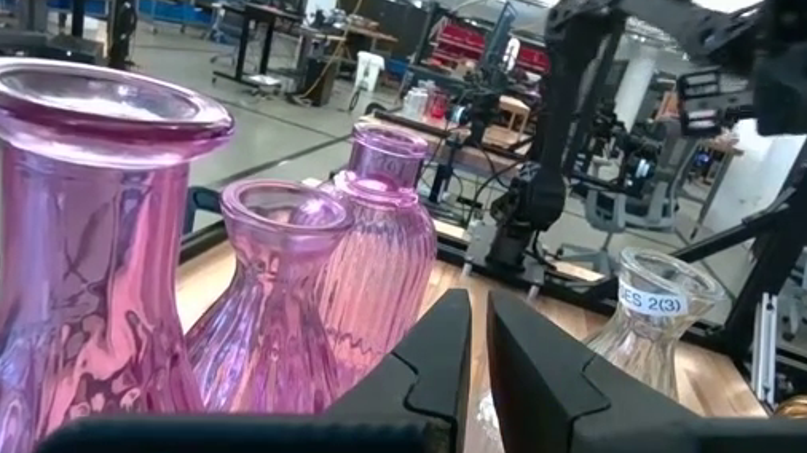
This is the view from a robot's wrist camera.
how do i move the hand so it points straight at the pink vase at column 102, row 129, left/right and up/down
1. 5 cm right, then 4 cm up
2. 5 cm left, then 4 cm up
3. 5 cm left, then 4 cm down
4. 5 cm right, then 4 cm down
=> 2.
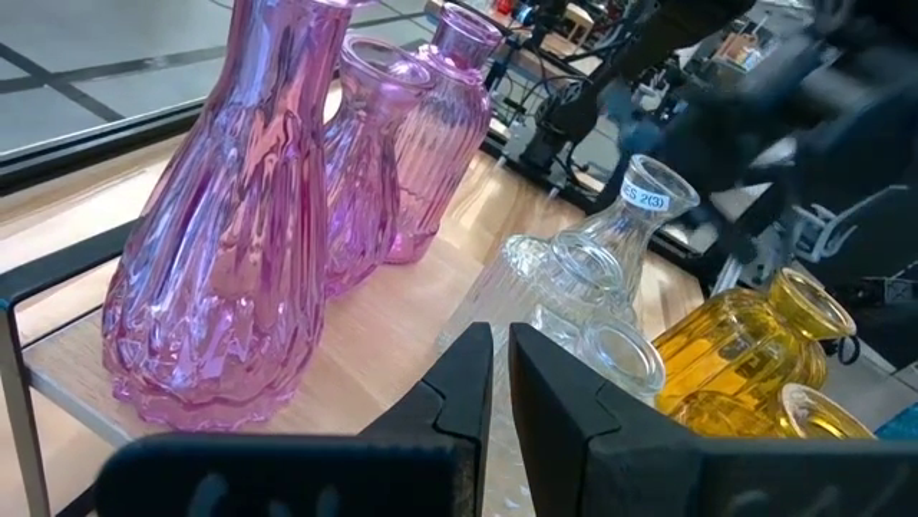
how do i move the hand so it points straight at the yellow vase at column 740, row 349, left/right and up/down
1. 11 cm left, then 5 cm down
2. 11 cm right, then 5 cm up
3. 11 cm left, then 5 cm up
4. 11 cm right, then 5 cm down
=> 4.
